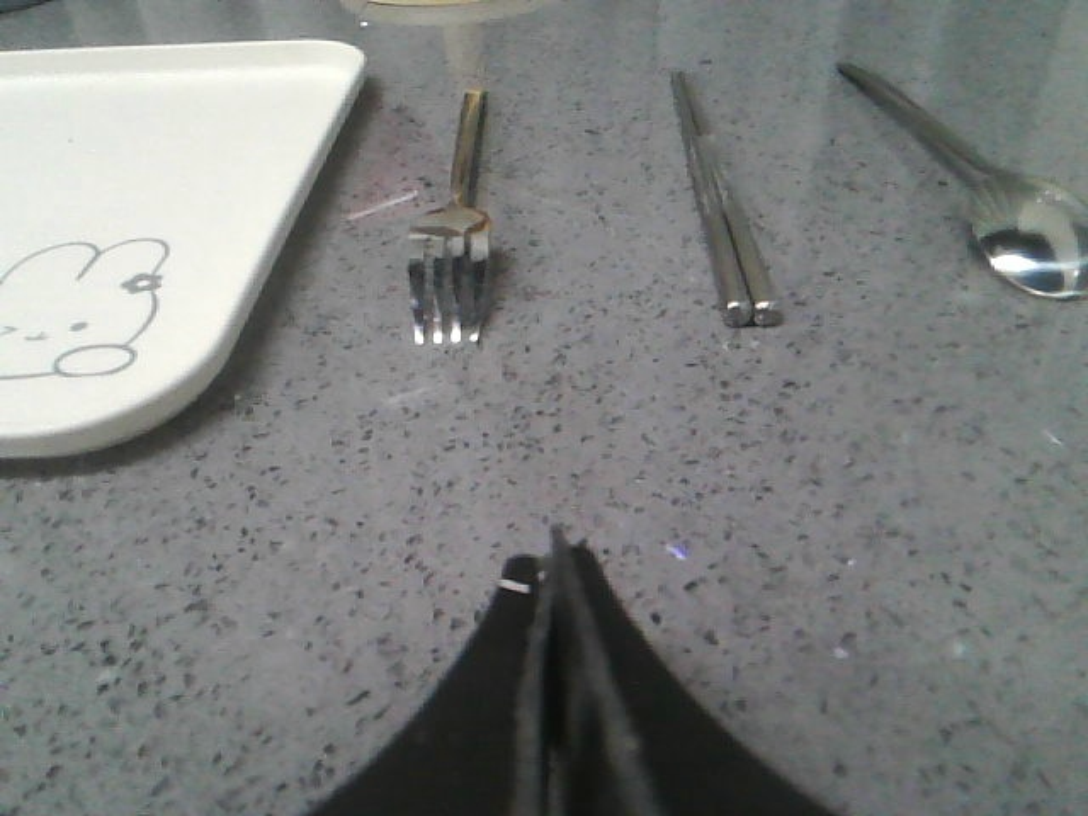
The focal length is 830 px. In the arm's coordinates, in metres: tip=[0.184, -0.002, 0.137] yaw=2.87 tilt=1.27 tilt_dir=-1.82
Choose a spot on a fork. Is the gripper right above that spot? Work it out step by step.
Fork: at (451, 238)
Where the gripper would land: (575, 737)
Error right in the image ~ -0.026 m
Error up in the image ~ 0.132 m
Image right, in the arm's axes = (cos(yaw), sin(yaw)) = (cos(2.87), sin(2.87)) = (-0.963, 0.268)
Image up, in the arm's axes = (-sin(yaw), cos(yaw)) = (-0.268, -0.963)
Move = error right * image right + error up * image up = -0.026 * (-0.963, 0.268) + 0.132 * (-0.268, -0.963) = (-0.010, -0.134) m
Target = tip + move = (0.184, -0.002) + (-0.010, -0.134) = (0.174, -0.136) m
Length of the move = sqrt((-0.010)**2 + (-0.134)**2) = 0.134 m
Lined up (within 0.02 m)? 0.134 >= 0.02, so no
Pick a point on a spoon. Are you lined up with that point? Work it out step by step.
Spoon: at (1003, 196)
Where the gripper would land: (575, 737)
Error right in the image ~ 0.135 m
Error up in the image ~ 0.161 m
Image right, in the arm's axes = (cos(yaw), sin(yaw)) = (cos(2.87), sin(2.87)) = (-0.963, 0.268)
Image up, in the arm's axes = (-sin(yaw), cos(yaw)) = (-0.268, -0.963)
Move = error right * image right + error up * image up = 0.135 * (-0.963, 0.268) + 0.161 * (-0.268, -0.963) = (-0.173, -0.119) m
Target = tip + move = (0.184, -0.002) + (-0.173, -0.119) = (0.011, -0.121) m
Length of the move = sqrt((-0.173)**2 + (-0.119)**2) = 0.210 m
Lined up (within 0.02 m)? 0.210 >= 0.02, so no
